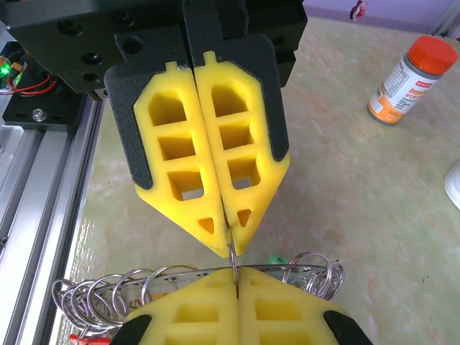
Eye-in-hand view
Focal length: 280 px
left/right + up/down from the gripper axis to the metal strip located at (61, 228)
Left 15.2 cm and down 7.5 cm.

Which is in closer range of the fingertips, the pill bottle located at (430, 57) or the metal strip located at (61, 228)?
The metal strip.

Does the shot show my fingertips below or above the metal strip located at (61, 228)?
Below.

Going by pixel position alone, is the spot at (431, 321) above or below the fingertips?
Below.

